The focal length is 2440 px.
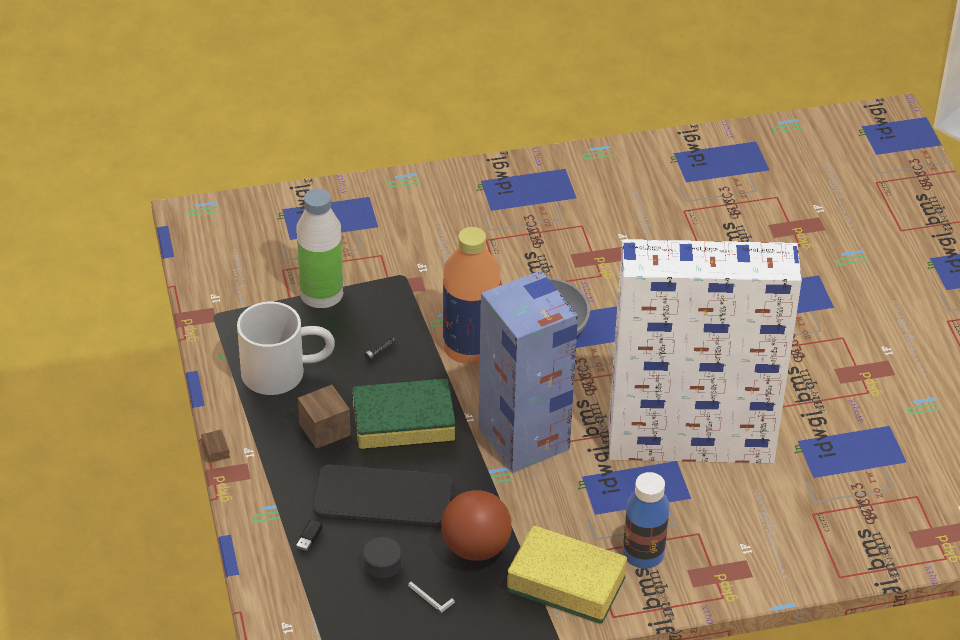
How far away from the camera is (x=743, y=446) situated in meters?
2.660

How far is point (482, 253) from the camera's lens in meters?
2.690

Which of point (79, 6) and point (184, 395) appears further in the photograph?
point (79, 6)

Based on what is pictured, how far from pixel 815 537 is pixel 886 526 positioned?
8.0cm

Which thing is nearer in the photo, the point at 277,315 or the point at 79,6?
the point at 277,315

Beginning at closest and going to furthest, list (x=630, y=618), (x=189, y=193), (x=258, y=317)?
(x=630, y=618), (x=258, y=317), (x=189, y=193)

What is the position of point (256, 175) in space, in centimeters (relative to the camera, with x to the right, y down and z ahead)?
(-37.4, -24.2, 407.8)

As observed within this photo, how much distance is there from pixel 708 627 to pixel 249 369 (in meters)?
0.593

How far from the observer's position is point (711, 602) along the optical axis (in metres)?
2.541

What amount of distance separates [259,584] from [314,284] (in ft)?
1.359

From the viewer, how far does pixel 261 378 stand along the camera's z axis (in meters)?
2.724

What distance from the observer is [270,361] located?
270.3 cm

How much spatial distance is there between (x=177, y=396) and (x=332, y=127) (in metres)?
0.666

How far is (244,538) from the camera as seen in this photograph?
259.3cm

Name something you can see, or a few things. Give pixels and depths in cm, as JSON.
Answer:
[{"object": "hex key", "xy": [430, 599], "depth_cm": 253.2}, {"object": "cube", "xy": [324, 416], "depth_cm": 266.1}]

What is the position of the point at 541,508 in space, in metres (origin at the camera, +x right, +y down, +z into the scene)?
(0.066, 0.203, 2.629)

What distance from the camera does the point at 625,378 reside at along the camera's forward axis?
2.587 m

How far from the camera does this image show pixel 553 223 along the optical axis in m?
2.948
